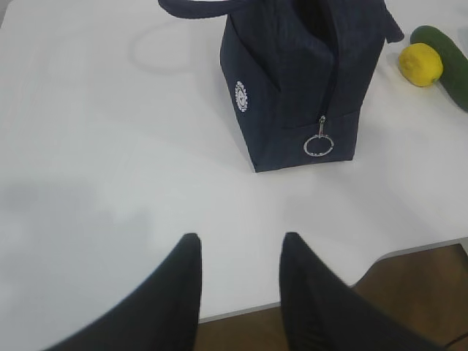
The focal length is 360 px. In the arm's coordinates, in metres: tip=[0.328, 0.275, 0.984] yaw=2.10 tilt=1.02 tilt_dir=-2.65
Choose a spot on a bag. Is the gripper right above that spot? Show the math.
Bag: at (292, 81)
Spot straight below the gripper: below the picture
Gap right in the picture ≈ 0.053 m
Gap up in the picture ≈ 0.204 m
Picture right, in the arm's axes = (cos(yaw), sin(yaw)) = (cos(2.10), sin(2.10)) = (-0.505, 0.863)
Picture up, in the arm's axes = (-sin(yaw), cos(yaw)) = (-0.863, -0.505)
Move = gap right × picture right + gap up × picture up = 0.053 × (-0.505, 0.863) + 0.204 × (-0.863, -0.505) = (-0.203, -0.057) m
New position = tip + move = (0.328, 0.275) + (-0.203, -0.057) = (0.125, 0.218) m
Distance to move = √((-0.203)² + (-0.057)²) = 0.211 m
Lined up (within 0.02 m)? 0.211 ≥ 0.02, so no
